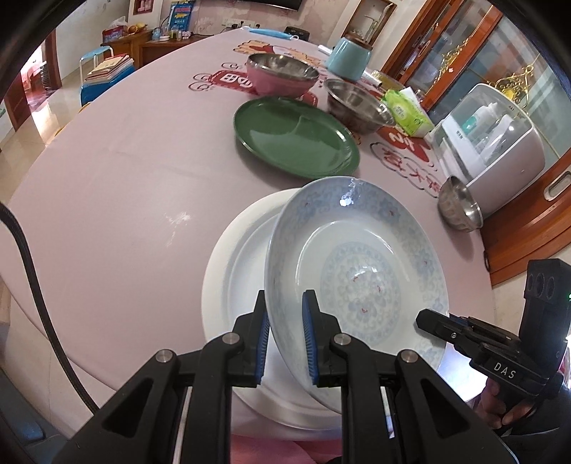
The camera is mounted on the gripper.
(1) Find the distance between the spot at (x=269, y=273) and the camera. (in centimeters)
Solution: About 11.0 cm.
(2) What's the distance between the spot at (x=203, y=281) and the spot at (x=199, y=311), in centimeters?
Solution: About 2.5 cm.
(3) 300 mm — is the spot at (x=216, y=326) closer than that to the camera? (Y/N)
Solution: Y.
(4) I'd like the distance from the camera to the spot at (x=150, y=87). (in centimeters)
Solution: About 25.9 cm.
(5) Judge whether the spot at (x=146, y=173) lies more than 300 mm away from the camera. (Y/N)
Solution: N.
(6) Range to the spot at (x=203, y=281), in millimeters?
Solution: About 169 mm.
